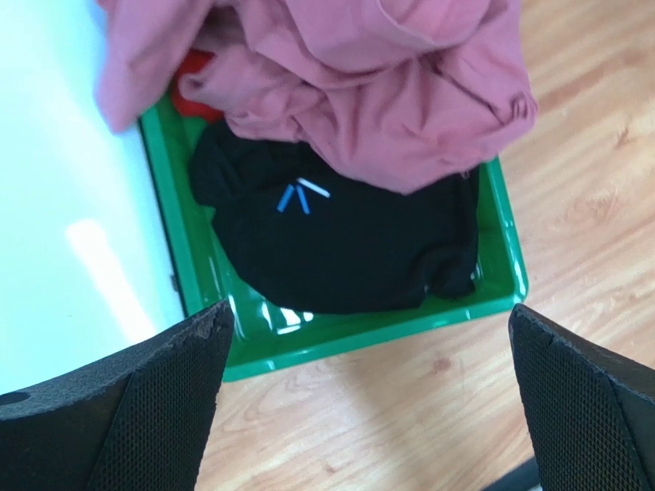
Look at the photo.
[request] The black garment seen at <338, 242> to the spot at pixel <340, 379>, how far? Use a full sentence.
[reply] The black garment seen at <338, 242> and the spot at pixel <340, 379> sit about 0.124 m from each other.
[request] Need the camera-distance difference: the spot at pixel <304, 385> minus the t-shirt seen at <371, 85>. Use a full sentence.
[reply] Along the optical axis, the spot at pixel <304, 385> is offset behind the t-shirt seen at <371, 85> by 0.085 m.
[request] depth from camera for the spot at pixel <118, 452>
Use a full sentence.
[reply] The z-distance from the camera to the spot at pixel <118, 452> is 0.086 m.
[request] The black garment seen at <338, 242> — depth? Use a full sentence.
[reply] The z-distance from the camera to the black garment seen at <338, 242> is 0.364 m.
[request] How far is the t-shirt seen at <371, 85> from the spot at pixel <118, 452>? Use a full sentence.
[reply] The spot at pixel <118, 452> lies at a distance from the t-shirt seen at <371, 85> of about 0.282 m.
